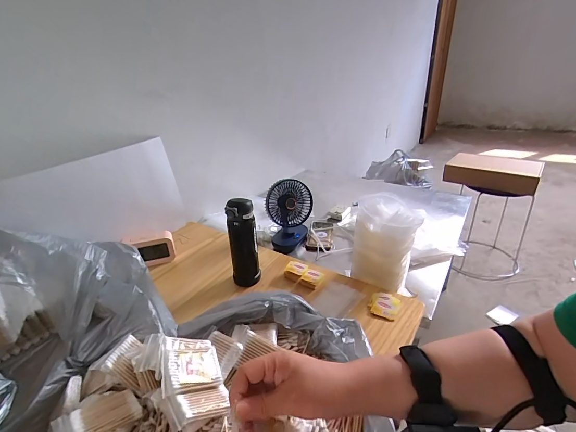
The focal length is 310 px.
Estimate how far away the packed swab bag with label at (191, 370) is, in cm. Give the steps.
Opposite edges: (160, 368), (220, 368)
Physical size ≈ 8.3 cm
Size in the image = 220 − 160 = 60 px
Depth = focal length × physical size / size in the image = 310 × 8.3 / 60 = 42.9 cm
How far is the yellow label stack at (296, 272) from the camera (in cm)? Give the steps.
Opposite edges: (287, 263), (306, 271)
Physical size ≈ 5.0 cm
Size in the image = √((306 − 287)² + (271 − 263)²) = 21 px
Depth = focal length × physical size / size in the image = 310 × 5.0 / 21 = 73.8 cm
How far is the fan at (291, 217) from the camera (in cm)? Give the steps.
Opposite edges: (287, 179), (287, 254)
Physical size ≈ 23.2 cm
Size in the image = 254 − 179 = 75 px
Depth = focal length × physical size / size in the image = 310 × 23.2 / 75 = 95.9 cm
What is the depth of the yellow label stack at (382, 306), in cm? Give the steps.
Opposite edges: (370, 300), (398, 311)
Physical size ≈ 6.4 cm
Size in the image = √((398 − 370)² + (311 − 300)²) = 30 px
Depth = focal length × physical size / size in the image = 310 × 6.4 / 30 = 66.1 cm
